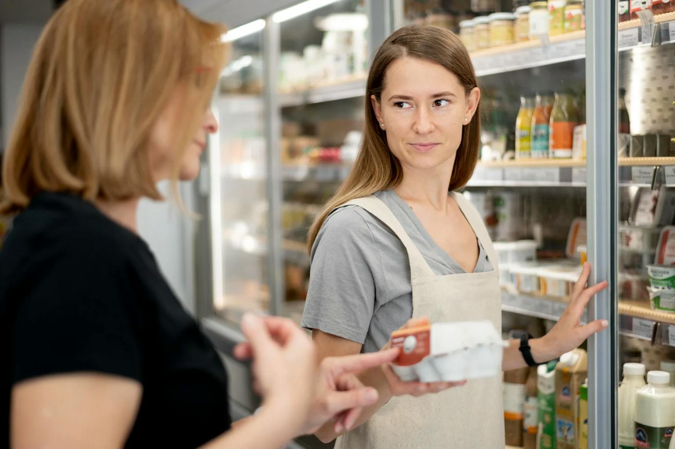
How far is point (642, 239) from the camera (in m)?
1.974
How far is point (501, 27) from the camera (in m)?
2.297
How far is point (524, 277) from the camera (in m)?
2.281
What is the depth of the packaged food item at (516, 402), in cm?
232.8
